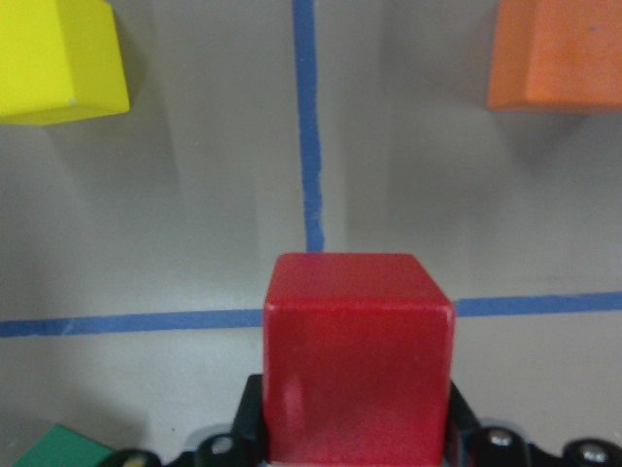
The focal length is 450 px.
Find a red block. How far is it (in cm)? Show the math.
Position in the image: (360, 325)
Edges: (265, 358), (450, 360)
Size in the image = sqrt((450 - 265)**2 + (360 - 358)**2) = 185 px
True size ~ 4.8 cm
Depth = focal length * true size / size in the image = 450 * 4.8 / 185 = 11.7 cm
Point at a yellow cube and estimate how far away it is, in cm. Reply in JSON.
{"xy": [61, 67], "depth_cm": 16.8}
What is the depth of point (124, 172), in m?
0.224
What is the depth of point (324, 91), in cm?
21.0
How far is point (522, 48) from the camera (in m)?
0.168
